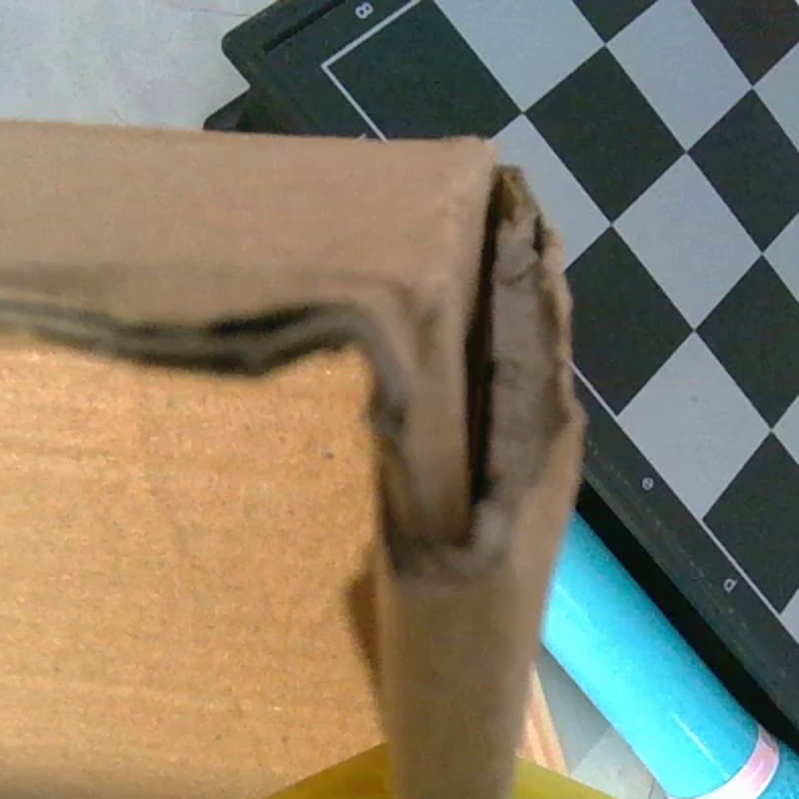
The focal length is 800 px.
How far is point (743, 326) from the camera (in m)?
0.243
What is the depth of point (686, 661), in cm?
23.1
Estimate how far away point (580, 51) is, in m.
0.231
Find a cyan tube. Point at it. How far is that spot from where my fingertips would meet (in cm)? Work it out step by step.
Where the fingertips would meet: at (438, 792), depth ≈ 9.3 cm
Cyan tube: at (700, 743), depth ≈ 22.9 cm
Forward = object depth - fingertip depth = 22.9 - 9.3 = 13.6 cm
Right of the fingertips ≈ 7.8 cm
Down from the fingertips ≈ 3.8 cm
Total distance = √(forward² + right² + down²) = √(13.6² + 7.8² + 3.8²) = 16.1 cm
